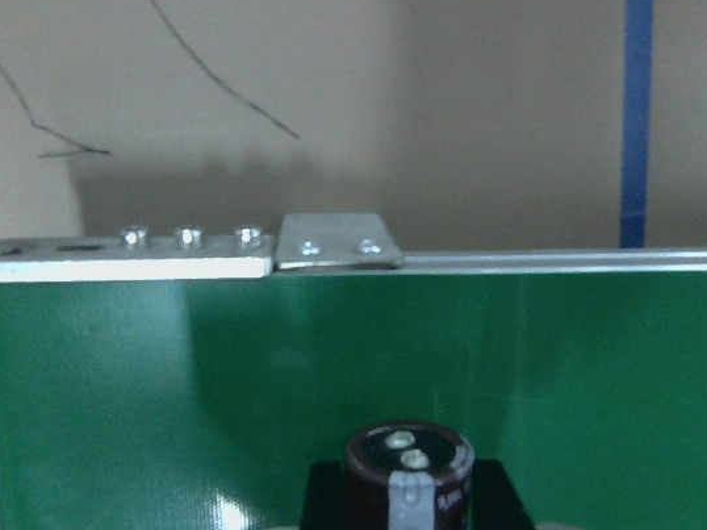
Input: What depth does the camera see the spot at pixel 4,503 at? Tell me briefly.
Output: Approximately 0.164 metres.
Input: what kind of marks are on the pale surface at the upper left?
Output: thin dark crooked lines
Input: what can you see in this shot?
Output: green panel, metal strip with screws, dark round part, blue stripe, thin dark lines
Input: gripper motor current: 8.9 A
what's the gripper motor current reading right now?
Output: the gripper motor current is 8.9 A.
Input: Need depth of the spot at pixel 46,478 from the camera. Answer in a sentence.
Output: It's about 0.163 metres away.
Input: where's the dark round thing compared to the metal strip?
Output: it's below the metal strip, in front of the green surface.
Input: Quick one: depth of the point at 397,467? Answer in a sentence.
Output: It's roughly 0.134 metres from the lens.
